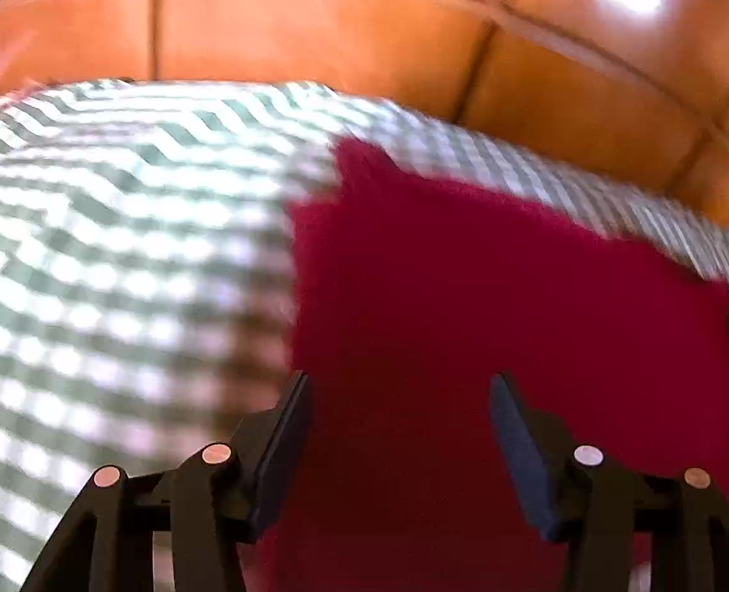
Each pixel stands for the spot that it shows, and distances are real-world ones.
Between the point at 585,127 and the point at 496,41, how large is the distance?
178 mm

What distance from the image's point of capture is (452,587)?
0.118 m

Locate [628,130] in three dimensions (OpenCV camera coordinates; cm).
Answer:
(37.5, -23.8, 43.6)

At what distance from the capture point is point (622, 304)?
23.1 centimetres

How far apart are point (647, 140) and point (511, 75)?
0.244 meters

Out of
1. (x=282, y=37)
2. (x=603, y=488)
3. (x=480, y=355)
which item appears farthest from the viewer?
(x=282, y=37)

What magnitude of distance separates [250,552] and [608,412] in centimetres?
18.8

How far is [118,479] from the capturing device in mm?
67

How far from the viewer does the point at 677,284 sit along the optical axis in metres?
0.261

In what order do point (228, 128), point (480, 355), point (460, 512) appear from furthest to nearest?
point (228, 128), point (480, 355), point (460, 512)

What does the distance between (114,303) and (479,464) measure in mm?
188

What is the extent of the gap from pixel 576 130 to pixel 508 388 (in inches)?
19.62

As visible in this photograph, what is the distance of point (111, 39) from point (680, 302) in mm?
687

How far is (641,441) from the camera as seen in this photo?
17.0cm

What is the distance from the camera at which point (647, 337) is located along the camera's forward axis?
0.715 ft

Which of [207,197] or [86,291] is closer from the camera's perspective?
[86,291]

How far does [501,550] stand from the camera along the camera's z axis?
129 millimetres

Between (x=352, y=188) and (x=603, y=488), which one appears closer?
(x=603, y=488)

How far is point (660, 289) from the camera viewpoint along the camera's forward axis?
9.82 inches

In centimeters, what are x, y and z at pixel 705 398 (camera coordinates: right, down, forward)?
(23.9, 7.6, 19.5)

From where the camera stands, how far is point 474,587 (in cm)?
11.9

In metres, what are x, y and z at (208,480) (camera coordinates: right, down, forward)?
(-0.032, 0.037, 0.069)

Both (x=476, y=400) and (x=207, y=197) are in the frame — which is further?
(x=207, y=197)
